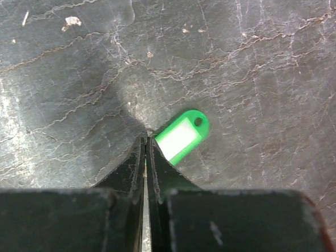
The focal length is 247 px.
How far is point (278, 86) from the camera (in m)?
0.173
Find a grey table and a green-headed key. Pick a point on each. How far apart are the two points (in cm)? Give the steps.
Grey table: pixel (22, 64), depth ≈ 13.0 cm
Green-headed key: pixel (183, 135), depth ≈ 15.6 cm
Offset across the image ≈ 9.8 cm
Depth offset = 15.6 - 13.0 = 2.6 cm
Distance = √(offset across the image² + depth offset²) = √(9.8² + 2.6²) = 10.1 cm
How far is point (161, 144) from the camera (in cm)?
15.5
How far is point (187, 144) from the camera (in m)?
0.158
